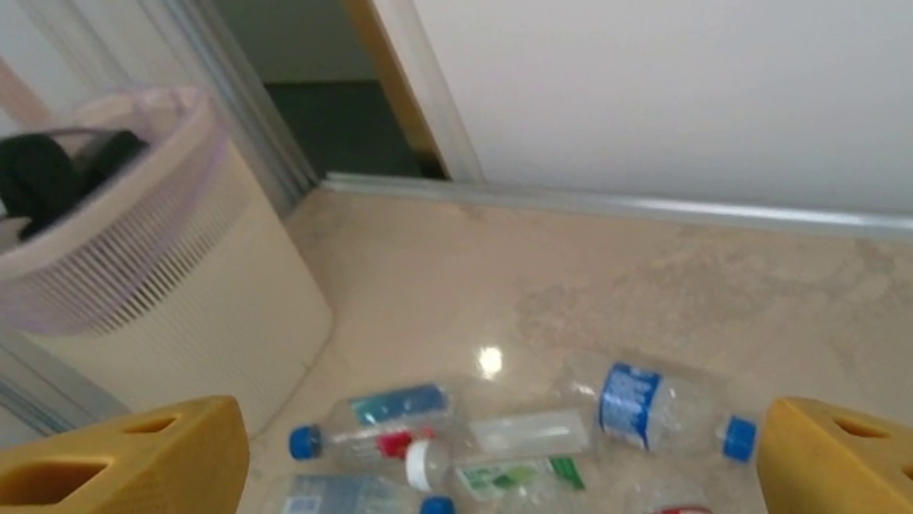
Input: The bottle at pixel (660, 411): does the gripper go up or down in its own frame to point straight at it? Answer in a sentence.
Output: In the gripper frame, pointing straight at the bottle at pixel (660, 411) requires the gripper to move down.
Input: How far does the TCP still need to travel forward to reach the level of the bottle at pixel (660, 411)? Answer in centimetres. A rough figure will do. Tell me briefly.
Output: Approximately 28cm.
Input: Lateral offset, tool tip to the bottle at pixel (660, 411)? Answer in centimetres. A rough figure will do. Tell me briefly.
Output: For the bottle at pixel (660, 411): 12cm to the right.
